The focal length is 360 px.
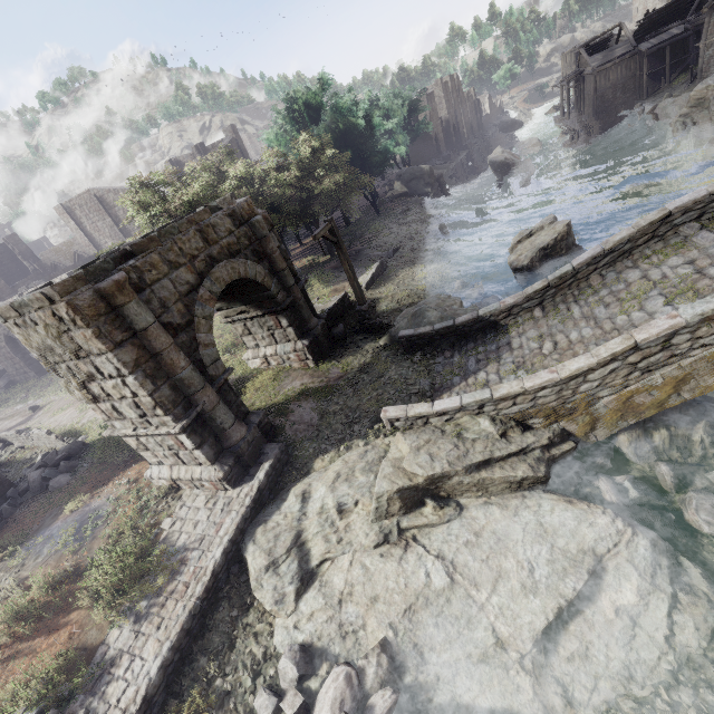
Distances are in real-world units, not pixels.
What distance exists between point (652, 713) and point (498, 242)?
75.6 ft

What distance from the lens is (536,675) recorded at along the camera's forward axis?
19.1 ft

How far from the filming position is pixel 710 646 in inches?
226

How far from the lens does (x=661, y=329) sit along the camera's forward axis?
6379mm

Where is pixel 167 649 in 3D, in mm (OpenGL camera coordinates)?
(-3449, -5342, -6512)

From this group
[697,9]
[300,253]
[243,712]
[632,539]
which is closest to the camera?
[243,712]

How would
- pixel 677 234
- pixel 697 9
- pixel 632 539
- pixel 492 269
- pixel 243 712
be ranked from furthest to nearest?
pixel 697 9, pixel 492 269, pixel 677 234, pixel 632 539, pixel 243 712

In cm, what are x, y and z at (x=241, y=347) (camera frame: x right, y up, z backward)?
(-551, 45, -1705)

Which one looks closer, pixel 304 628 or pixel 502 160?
pixel 304 628

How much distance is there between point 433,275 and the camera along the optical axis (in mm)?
20656

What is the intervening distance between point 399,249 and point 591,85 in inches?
1882

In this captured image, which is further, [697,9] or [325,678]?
[697,9]

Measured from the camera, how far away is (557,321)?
9.58 meters

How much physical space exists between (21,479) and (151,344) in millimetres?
11429

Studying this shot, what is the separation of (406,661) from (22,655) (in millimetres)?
7898

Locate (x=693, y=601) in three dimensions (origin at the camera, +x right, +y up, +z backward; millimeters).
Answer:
(5705, -4153, -6055)

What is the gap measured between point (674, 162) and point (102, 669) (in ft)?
131

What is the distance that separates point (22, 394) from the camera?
86.0 ft

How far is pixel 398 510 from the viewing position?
7.75 meters

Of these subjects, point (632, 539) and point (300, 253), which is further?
point (300, 253)

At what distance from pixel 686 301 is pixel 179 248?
1147 centimetres

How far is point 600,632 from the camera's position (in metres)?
6.04

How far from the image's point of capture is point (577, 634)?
6.10 metres
